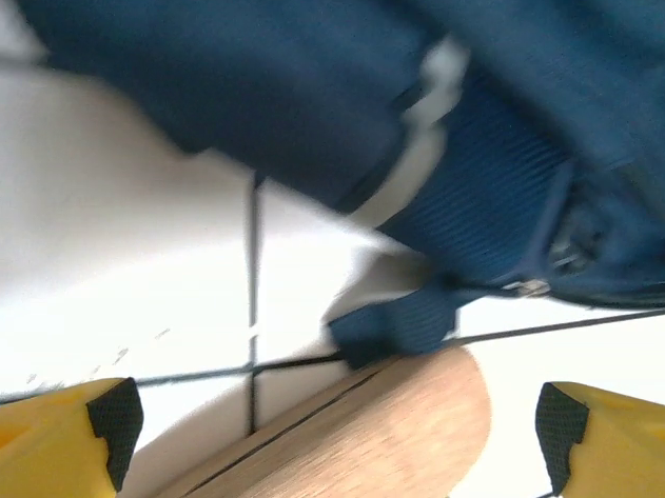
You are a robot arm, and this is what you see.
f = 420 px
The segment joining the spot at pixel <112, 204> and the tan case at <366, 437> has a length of 0.114 meters.
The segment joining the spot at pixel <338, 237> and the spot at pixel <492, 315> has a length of 0.096 meters.
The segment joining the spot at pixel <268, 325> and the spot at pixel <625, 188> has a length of 0.145 meters.
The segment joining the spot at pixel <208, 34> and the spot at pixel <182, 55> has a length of 0.007 meters.
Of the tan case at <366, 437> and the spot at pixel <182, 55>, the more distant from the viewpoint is the tan case at <366, 437>.
